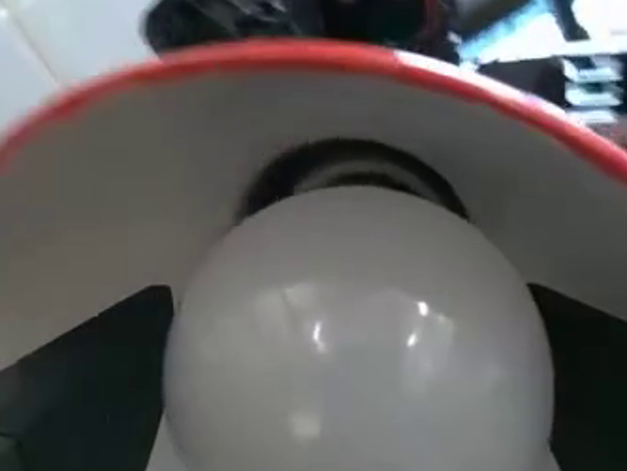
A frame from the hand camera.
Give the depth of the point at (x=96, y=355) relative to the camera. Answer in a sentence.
It's 3.0 in away.

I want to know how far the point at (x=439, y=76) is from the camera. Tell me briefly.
Roughly 2.9 in from the viewpoint.

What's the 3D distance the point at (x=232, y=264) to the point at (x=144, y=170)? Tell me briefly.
roughly 1.3 in

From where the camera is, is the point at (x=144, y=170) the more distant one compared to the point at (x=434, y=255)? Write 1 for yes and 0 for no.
1

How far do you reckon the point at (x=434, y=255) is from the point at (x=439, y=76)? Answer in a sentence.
That's roughly 0.9 in.

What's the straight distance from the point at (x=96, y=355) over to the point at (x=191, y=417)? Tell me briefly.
Straight line: 0.6 in.

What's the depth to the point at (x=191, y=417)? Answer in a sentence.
It's 3.2 in away.

